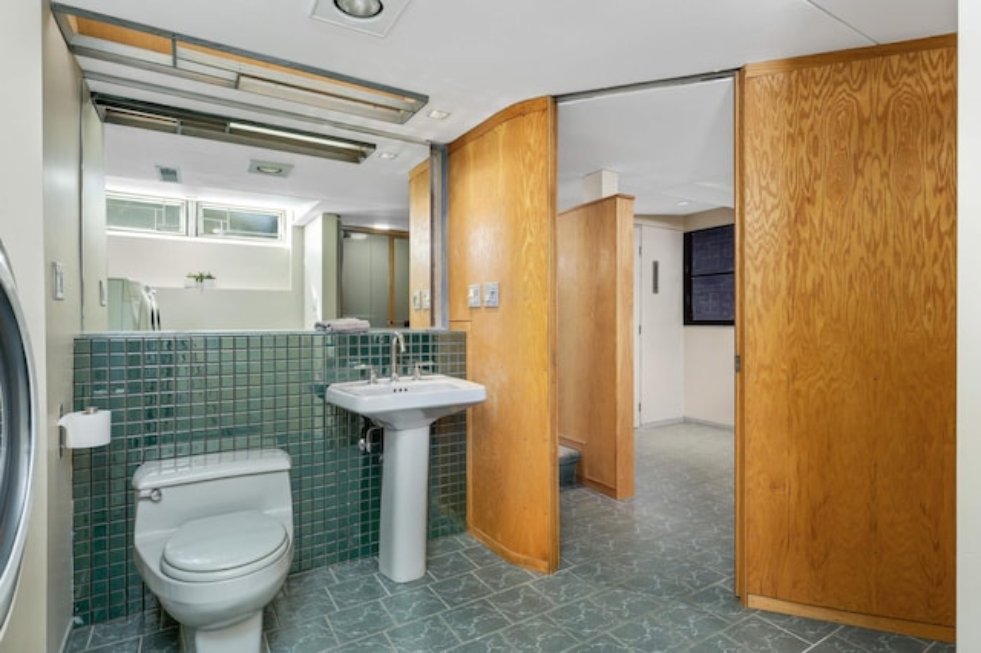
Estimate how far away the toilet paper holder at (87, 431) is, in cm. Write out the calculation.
Edges: (57, 427), (111, 427)
True span ≈ 18.6 cm
Apparent span = 111 − 57 = 54 px
Focal length ≈ 500 px
Depth = focal length × true span ÷ apparent span = 500 × 18.6 ÷ 54 = 172.2 cm
